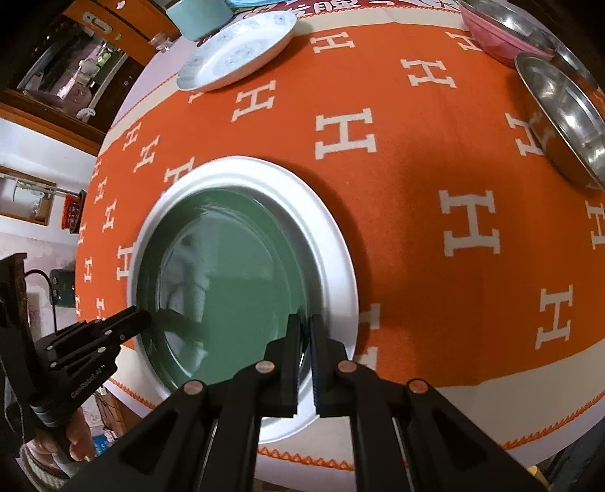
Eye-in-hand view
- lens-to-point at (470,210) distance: 12cm.
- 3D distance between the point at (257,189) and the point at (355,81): 14cm.
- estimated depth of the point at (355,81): 16cm.
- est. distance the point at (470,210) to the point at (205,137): 25cm.
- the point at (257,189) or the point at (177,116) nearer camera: The point at (257,189).
